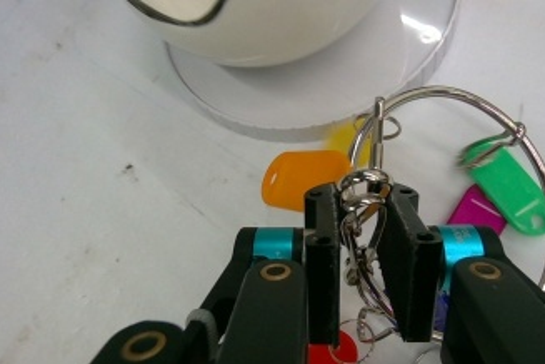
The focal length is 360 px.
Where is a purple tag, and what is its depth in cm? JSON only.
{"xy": [475, 212], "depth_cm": 16.1}
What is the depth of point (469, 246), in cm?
8.0
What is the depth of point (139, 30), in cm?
23.3
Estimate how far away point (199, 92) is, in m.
0.195
